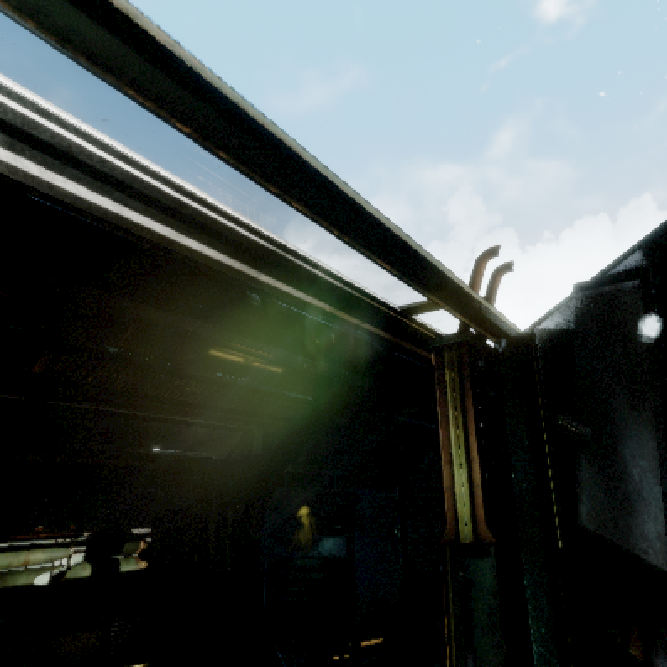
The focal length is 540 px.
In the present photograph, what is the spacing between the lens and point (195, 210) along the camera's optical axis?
107 inches

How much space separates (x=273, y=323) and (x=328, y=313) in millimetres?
1903

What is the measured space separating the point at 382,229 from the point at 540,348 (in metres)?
0.80

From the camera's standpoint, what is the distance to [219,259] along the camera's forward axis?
10.6ft

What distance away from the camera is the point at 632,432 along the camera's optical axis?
1.09 metres

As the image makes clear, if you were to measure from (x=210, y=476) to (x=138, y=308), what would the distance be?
185 inches

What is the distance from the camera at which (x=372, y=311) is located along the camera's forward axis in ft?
13.4

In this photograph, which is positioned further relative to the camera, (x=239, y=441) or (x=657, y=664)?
(x=239, y=441)

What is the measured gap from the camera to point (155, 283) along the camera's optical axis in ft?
15.8

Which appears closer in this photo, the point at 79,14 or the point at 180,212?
the point at 79,14

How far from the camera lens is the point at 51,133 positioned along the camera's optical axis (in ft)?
7.19

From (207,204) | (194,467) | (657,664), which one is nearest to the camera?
(657,664)

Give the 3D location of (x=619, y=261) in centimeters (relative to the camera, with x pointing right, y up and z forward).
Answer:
(66, 17, 117)

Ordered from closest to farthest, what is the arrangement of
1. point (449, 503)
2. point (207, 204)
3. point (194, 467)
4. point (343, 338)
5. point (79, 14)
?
point (79, 14), point (449, 503), point (207, 204), point (343, 338), point (194, 467)

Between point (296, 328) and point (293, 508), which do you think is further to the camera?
point (293, 508)

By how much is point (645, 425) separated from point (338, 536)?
16452mm

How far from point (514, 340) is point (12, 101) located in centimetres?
194

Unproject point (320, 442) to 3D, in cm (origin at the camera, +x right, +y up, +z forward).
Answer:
(-22, -227, 1138)

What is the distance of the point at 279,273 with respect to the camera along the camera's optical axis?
135 inches

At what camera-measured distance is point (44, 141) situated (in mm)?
2240

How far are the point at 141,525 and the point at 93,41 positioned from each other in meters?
10.2

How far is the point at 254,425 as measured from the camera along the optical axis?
9.32 metres

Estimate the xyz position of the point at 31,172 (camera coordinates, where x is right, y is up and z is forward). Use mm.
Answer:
(-1257, 684, 2435)
